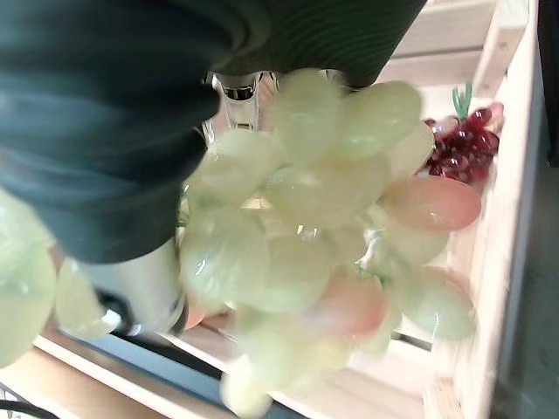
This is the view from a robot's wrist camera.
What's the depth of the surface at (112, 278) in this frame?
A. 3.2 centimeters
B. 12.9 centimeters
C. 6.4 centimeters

C

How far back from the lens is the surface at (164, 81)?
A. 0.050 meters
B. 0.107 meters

A

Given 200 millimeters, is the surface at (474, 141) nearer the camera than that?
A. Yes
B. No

B

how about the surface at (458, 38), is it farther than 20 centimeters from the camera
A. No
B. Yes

B

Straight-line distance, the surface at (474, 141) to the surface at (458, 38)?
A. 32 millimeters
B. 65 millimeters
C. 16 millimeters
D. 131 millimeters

D

